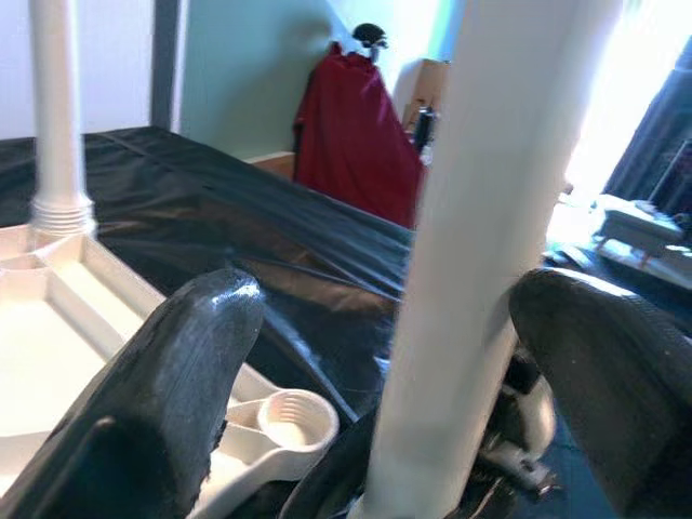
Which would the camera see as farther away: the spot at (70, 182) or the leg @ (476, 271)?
the spot at (70, 182)
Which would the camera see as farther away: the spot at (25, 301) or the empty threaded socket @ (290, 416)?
the spot at (25, 301)
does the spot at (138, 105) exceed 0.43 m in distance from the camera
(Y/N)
Y
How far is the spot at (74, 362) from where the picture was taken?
roughly 31.9 cm
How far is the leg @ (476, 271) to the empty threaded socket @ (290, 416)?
roughly 24.9 cm
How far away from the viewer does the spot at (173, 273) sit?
roughly 44.0 cm
